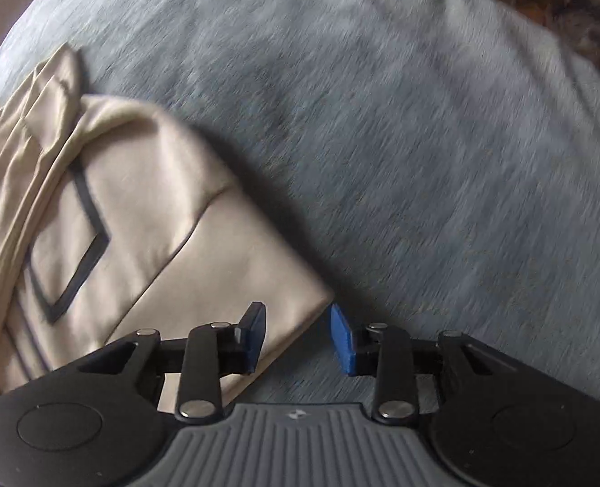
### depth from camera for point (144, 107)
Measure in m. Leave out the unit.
0.225

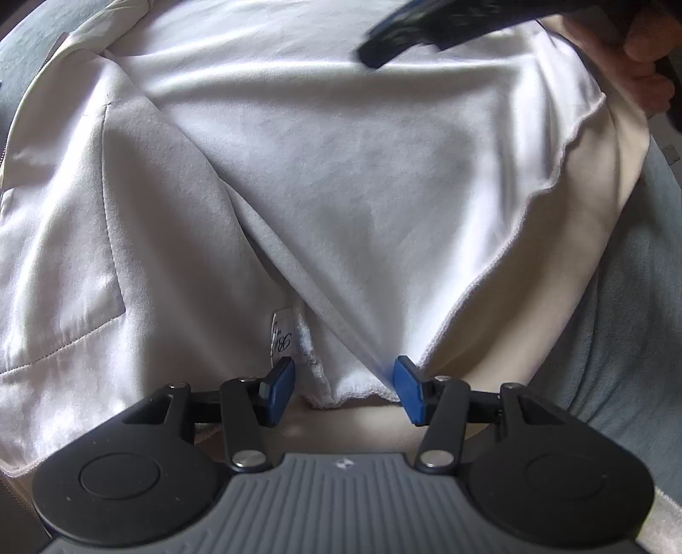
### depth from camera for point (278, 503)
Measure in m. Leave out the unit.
0.047

